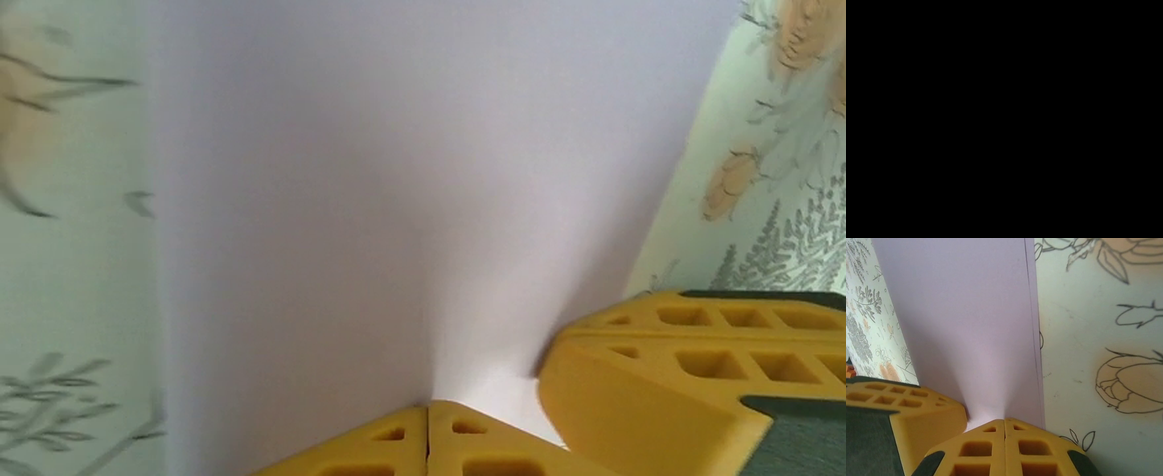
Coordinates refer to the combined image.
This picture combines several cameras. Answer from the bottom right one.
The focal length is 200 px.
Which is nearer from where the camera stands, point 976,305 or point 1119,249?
point 1119,249

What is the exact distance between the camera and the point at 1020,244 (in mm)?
57

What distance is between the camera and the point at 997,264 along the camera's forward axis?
6.6 cm

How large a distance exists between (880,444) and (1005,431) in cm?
5.3

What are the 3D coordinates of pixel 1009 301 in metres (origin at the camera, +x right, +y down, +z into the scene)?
(0.002, -0.019, 0.067)

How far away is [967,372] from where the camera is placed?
102 mm

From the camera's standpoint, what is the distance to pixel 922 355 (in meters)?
0.138

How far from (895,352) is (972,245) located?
0.497ft

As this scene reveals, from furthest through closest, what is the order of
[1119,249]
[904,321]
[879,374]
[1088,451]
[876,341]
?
[879,374]
[876,341]
[904,321]
[1088,451]
[1119,249]

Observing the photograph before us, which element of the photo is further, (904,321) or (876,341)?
(876,341)

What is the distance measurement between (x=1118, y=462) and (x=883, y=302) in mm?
186

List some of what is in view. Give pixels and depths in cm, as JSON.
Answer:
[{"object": "paper", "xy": [965, 312], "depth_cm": 8.7}]

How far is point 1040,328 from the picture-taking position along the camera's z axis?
62mm

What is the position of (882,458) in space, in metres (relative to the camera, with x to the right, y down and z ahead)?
(-0.052, 0.043, 0.083)

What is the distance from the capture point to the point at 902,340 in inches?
6.31

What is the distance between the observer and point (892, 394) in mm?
105

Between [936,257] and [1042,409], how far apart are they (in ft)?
0.261

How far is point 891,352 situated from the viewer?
7.78 inches
